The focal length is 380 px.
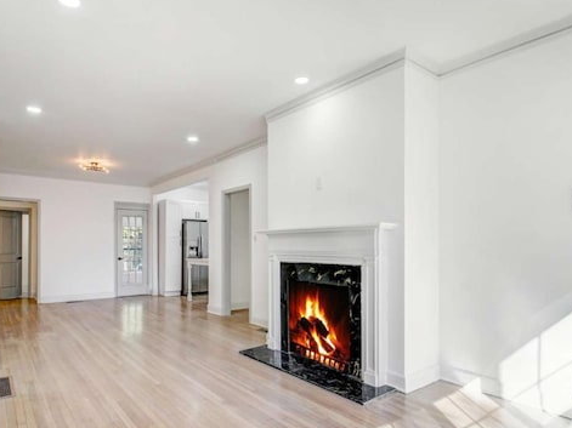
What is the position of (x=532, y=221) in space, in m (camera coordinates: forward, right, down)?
(3.00, 1.85, 0.06)

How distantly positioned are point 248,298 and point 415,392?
4346 mm

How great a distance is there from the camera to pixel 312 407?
9.19 feet

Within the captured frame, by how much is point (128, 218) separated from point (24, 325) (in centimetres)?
386

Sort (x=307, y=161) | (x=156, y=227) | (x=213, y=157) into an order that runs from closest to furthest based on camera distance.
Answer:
(x=307, y=161) < (x=213, y=157) < (x=156, y=227)

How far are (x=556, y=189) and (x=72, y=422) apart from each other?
3820 mm

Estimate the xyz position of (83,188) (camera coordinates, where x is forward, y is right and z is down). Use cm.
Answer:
(830, -464, -58)

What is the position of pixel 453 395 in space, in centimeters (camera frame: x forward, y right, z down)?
(310, 133, 147)

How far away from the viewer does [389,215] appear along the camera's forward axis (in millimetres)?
3286

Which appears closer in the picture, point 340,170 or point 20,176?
point 340,170

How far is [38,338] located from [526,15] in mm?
6061

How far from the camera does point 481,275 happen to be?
325cm

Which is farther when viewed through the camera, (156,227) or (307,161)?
(156,227)

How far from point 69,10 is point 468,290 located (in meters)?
3.72

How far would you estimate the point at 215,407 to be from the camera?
2756 millimetres

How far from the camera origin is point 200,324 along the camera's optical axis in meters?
5.68

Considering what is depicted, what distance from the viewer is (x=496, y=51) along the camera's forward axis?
3.22 meters

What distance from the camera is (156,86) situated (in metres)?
3.73

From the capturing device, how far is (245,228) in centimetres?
710

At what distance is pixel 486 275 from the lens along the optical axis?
127 inches

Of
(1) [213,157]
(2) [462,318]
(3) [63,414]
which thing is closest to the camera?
(3) [63,414]

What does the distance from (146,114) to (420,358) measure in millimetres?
3937

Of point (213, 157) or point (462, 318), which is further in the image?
point (213, 157)
